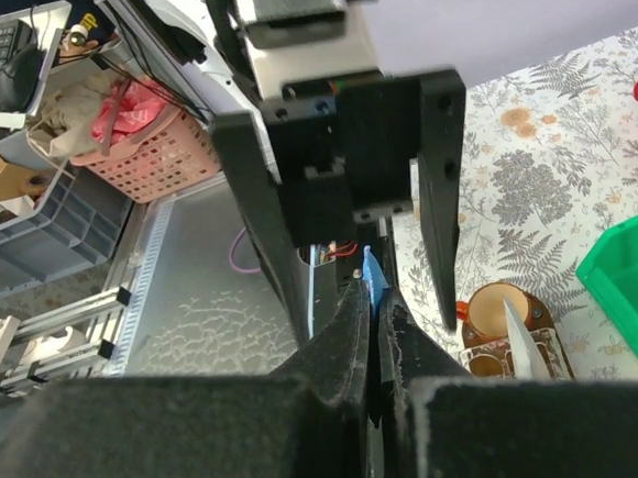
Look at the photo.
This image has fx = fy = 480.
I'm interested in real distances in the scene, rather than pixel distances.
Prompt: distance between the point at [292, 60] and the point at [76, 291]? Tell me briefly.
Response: About 97.1 cm apart.

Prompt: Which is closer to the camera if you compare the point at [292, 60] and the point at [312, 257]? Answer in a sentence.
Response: I'd say the point at [292, 60].

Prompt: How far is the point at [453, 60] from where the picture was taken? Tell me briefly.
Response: About 84.1 cm from the camera.

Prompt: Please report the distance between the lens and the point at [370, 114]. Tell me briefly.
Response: Roughly 22.6 cm from the viewpoint.

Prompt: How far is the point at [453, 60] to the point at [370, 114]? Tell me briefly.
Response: Around 70.6 cm, point to point.

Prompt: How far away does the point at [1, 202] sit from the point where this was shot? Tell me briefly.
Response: Maybe 127.7 cm.

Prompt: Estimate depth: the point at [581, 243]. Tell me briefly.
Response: Depth: 54.8 cm.

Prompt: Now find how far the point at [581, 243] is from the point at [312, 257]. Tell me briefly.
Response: Around 38.7 cm, point to point.

